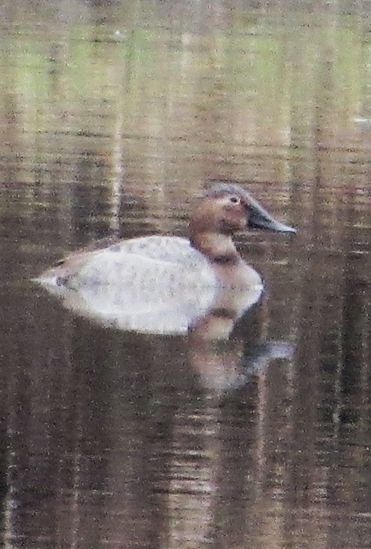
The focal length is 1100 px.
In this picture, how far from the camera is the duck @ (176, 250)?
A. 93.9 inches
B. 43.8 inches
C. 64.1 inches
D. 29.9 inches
C
